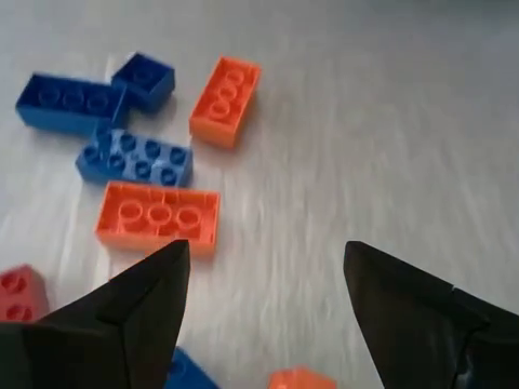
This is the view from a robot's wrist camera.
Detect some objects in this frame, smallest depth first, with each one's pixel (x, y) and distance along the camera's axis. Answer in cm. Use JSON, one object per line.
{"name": "orange toy brick", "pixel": [145, 217], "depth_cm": 19.5}
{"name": "blue toy brick", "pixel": [118, 155], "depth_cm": 20.8}
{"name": "blue toy brick", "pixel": [53, 104], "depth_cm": 22.3}
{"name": "orange toy brick", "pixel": [217, 118], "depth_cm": 22.7}
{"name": "blue toy brick", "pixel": [148, 82], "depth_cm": 23.9}

